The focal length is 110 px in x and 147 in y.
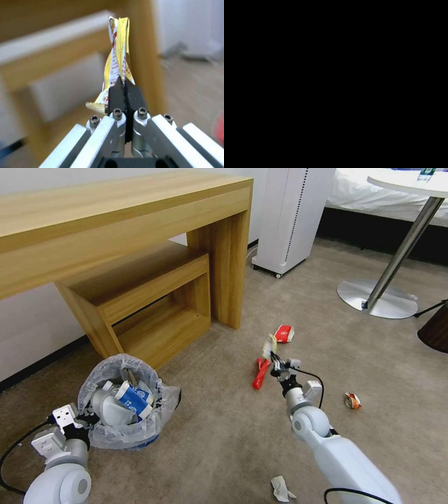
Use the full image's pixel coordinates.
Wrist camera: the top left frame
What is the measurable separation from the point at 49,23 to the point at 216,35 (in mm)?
1259

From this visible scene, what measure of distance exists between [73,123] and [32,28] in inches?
17.94

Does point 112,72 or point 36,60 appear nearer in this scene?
point 112,72

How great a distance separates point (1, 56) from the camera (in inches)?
30.17

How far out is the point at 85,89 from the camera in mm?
1081

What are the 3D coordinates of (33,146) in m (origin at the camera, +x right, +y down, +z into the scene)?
(-0.375, 0.225, 0.531)

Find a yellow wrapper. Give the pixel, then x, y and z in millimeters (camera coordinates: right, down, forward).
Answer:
(118, 58), at (7, -24, 151)

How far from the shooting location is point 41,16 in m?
0.602

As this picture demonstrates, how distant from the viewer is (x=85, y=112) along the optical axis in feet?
2.470

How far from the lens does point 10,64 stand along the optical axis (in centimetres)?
43.5

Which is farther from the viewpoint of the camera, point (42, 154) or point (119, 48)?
point (42, 154)

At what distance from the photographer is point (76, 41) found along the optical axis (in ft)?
1.758

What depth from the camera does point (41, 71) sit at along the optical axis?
494 millimetres

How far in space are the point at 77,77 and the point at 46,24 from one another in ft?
1.479

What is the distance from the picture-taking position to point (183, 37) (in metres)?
1.080

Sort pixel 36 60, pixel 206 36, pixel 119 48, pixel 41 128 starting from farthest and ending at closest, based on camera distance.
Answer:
pixel 206 36, pixel 41 128, pixel 36 60, pixel 119 48

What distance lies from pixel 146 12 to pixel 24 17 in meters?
0.597

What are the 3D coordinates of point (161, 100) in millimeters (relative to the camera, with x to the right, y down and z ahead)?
(266, 70, 627)
